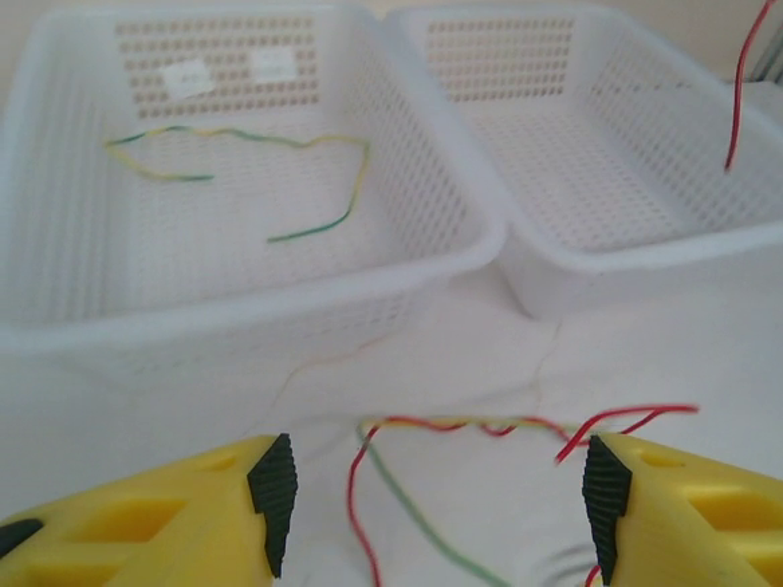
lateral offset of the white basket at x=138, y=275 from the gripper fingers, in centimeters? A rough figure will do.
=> Roughly 21 cm to the left for the white basket at x=138, y=275.
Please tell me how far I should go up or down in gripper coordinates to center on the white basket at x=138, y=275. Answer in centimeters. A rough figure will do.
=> The up/down offset of the white basket at x=138, y=275 from the tool axis, in the gripper frame, is 9 cm down.
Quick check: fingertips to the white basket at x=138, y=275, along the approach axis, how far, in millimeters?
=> The white basket at x=138, y=275: 254 mm.
